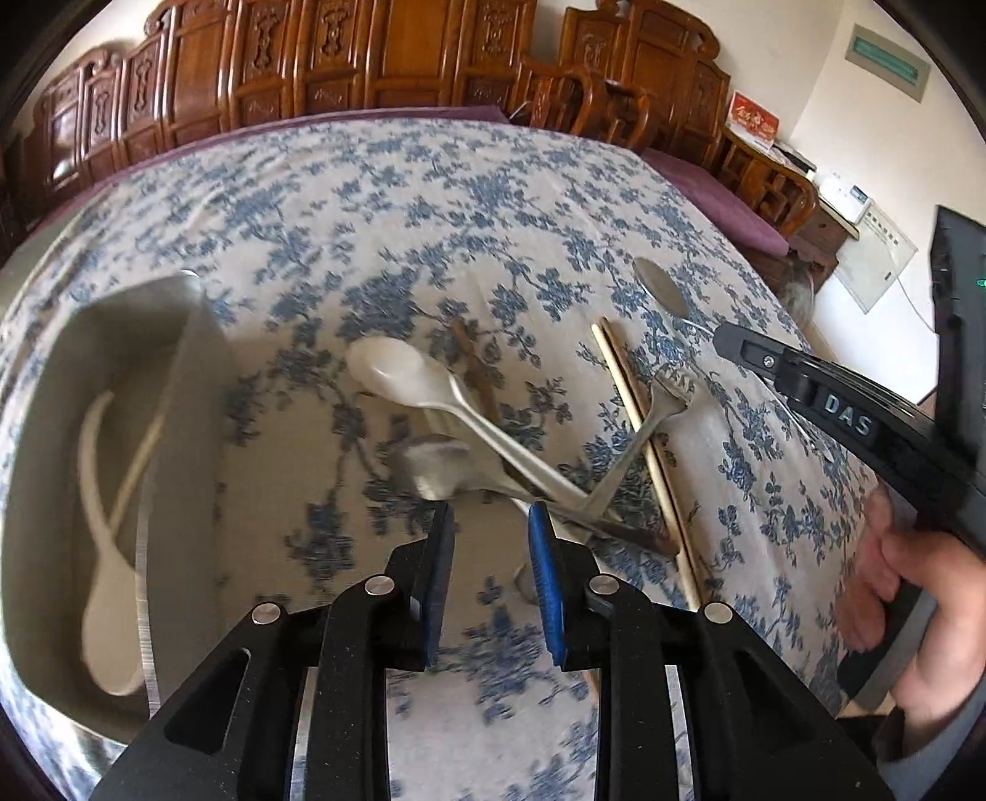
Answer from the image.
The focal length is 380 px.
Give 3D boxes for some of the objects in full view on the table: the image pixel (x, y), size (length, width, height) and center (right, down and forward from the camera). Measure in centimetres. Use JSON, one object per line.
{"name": "metal spoon", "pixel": [665, 403], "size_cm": [9.0, 2.3, 1.7], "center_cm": [6.9, 2.2, 18.1]}

